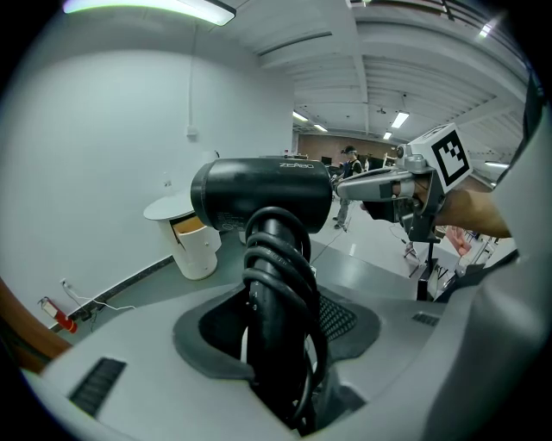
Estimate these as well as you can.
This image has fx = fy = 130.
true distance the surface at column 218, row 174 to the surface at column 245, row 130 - 1810 mm
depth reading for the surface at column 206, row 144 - 1174 mm
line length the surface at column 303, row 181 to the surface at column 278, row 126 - 2388 mm
